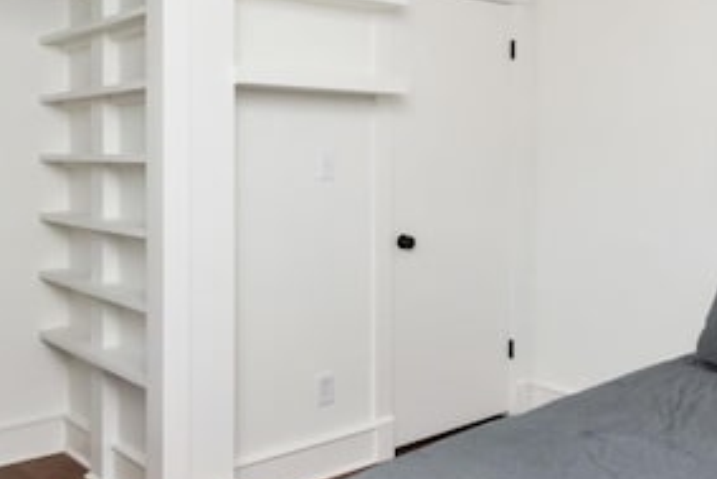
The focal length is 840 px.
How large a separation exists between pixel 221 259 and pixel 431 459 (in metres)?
1.16

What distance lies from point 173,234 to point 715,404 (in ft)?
6.06

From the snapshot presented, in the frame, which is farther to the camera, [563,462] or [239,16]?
[239,16]

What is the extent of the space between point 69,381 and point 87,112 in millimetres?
1204

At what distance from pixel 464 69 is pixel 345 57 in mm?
658

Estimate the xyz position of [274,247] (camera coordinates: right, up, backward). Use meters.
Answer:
(-0.32, -0.02, -3.39)

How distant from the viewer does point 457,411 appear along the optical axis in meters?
4.05

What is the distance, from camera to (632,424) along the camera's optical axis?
243 cm

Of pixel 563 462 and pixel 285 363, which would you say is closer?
pixel 563 462

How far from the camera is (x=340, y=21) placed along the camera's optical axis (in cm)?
348

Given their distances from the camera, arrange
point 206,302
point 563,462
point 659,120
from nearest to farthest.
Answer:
point 563,462 < point 206,302 < point 659,120

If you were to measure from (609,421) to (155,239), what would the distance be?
1585mm

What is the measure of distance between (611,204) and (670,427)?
1.54 metres

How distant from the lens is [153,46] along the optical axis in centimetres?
286

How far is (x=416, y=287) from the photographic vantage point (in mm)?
3836

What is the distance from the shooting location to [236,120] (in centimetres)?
322

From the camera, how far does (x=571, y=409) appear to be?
101 inches

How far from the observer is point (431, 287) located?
3887mm

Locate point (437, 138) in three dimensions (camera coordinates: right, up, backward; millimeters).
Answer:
(368, 470, -3823)

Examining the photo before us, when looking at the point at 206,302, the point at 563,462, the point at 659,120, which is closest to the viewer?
the point at 563,462

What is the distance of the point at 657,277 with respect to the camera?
359cm

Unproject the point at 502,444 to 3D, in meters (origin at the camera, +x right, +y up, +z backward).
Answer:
(0.40, -0.55, -2.29)

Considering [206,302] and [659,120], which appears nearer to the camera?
[206,302]
